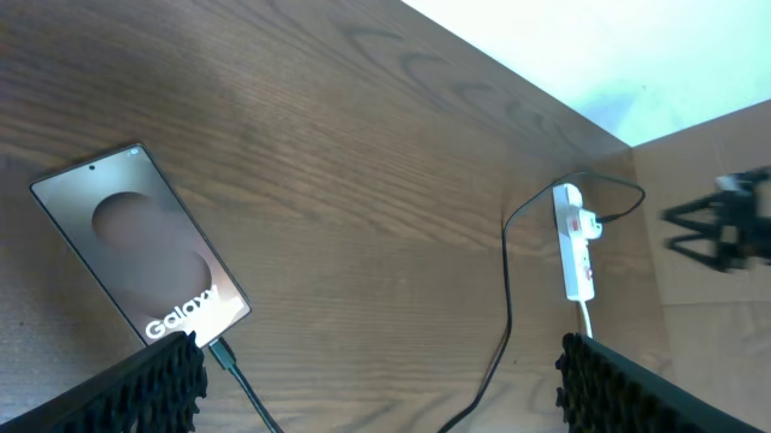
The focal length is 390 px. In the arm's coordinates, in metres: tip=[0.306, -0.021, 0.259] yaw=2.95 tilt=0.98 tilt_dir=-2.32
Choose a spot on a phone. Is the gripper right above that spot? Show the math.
Phone: pixel (113, 206)
Spot straight below the gripper: (168, 347)
Error right in the picture ≈ -0.055 m
Error up in the picture ≈ 0.098 m
Picture right, in the arm's axes = (cos(yaw), sin(yaw)) = (cos(2.95), sin(2.95)) = (-0.982, 0.190)
Picture up, in the arm's axes = (-sin(yaw), cos(yaw)) = (-0.190, -0.982)
Move = error right · picture right + error up · picture up = -0.055 · (-0.982, 0.190) + 0.098 · (-0.190, -0.982) = (0.035, -0.107) m
Goal = tip + move = (0.306, -0.021) + (0.035, -0.107) = (0.341, -0.128) m
Distance to move = √(0.035² + (-0.107)²) = 0.113 m
Lined up (within 0.02 m)? 0.113 ≥ 0.02, so no
